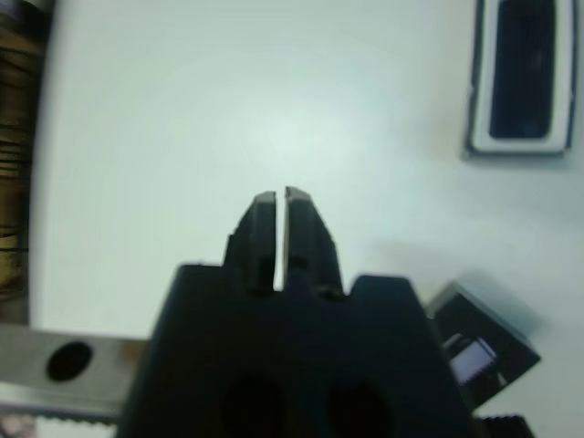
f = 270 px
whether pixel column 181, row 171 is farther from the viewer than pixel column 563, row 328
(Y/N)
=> Y
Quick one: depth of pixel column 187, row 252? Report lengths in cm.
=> 29.8 cm
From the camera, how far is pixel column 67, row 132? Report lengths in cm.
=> 42.2 cm
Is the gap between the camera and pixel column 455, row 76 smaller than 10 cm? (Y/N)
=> N
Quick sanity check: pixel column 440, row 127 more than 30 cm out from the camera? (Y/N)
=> N
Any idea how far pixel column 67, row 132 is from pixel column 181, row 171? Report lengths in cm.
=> 26.8 cm
